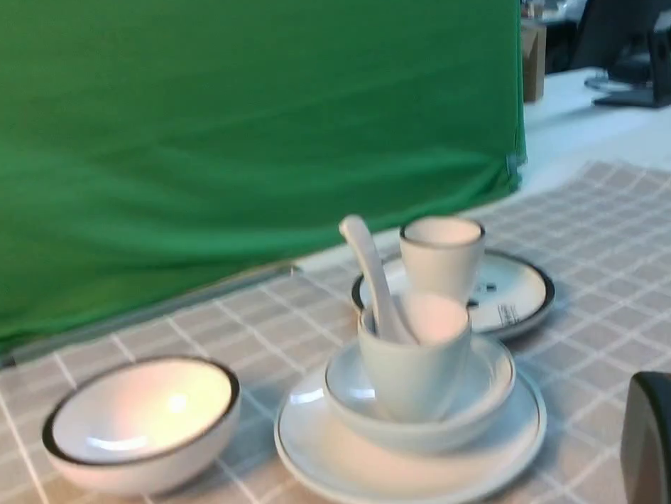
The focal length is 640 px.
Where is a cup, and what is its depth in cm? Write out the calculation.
Position in the image: (416, 371)
Edge pixels: (361, 357), (467, 357)
Apparent span = 467 − 361 = 106 px
True span ≈ 6.8 cm
Depth = focal length × true span / apparent span = 640 × 6.8 / 106 = 41.1 cm
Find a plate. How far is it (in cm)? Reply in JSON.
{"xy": [511, 302], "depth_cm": 62.2}
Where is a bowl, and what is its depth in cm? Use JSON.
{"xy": [138, 430], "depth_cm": 41.9}
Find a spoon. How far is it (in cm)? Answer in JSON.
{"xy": [353, 229], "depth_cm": 40.2}
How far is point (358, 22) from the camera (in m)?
0.710
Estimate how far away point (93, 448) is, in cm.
39.2
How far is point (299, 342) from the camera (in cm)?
57.3
